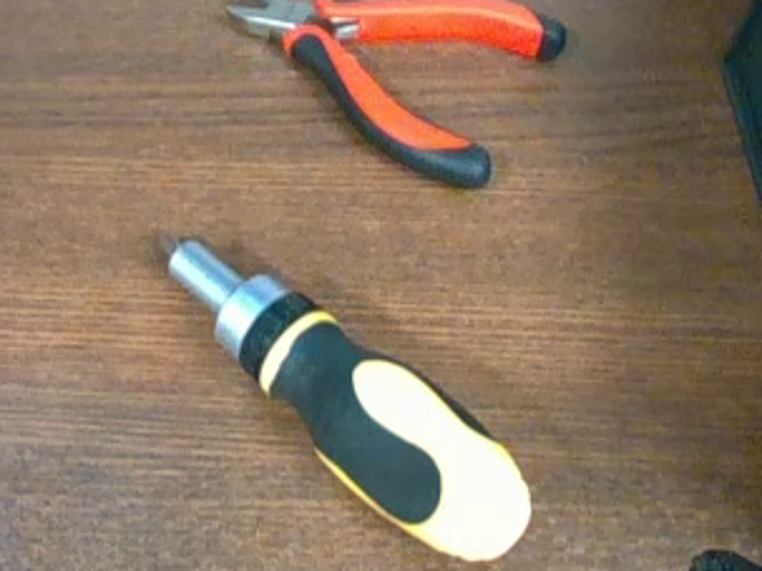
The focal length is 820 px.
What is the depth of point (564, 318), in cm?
22.1
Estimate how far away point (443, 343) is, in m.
0.219
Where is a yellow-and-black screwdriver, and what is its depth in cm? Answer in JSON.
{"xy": [360, 411], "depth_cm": 17.8}
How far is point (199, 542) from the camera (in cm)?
19.4
